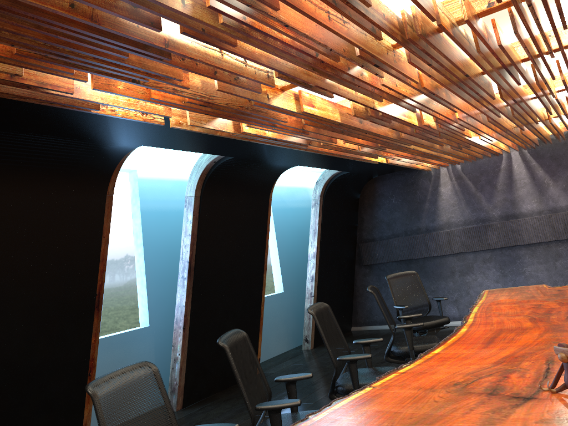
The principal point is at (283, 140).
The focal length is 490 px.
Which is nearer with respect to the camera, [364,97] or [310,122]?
[364,97]

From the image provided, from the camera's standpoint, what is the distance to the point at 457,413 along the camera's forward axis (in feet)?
7.95

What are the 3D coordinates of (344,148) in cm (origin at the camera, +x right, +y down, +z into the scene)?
(77, 11, 623)

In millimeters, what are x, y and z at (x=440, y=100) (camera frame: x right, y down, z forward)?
(1518, -387, 4712)

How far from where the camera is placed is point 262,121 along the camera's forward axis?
448 cm

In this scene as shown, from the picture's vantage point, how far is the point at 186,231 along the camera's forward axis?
21.2 ft

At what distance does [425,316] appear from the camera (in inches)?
276

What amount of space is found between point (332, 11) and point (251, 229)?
5104 millimetres

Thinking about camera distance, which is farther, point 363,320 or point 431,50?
point 363,320

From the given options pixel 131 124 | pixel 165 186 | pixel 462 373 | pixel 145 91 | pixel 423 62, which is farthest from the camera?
pixel 165 186

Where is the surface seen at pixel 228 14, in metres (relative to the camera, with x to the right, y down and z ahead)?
(-0.28, -0.64, 2.46)

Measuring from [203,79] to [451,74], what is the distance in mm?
1977

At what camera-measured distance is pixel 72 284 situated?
5.00 meters

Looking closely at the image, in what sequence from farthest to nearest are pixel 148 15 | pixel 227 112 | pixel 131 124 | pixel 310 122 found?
1. pixel 310 122
2. pixel 131 124
3. pixel 227 112
4. pixel 148 15

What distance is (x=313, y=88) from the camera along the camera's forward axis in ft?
12.4

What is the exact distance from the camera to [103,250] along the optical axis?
5.32 m

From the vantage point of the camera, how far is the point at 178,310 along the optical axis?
21.0 feet

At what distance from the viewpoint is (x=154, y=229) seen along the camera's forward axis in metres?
7.27

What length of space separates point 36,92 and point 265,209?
4.96m

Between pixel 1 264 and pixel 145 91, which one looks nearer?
pixel 145 91

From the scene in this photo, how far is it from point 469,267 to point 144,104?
751cm

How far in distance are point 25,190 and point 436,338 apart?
15.0 ft

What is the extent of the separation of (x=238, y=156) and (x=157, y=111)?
2.51 meters
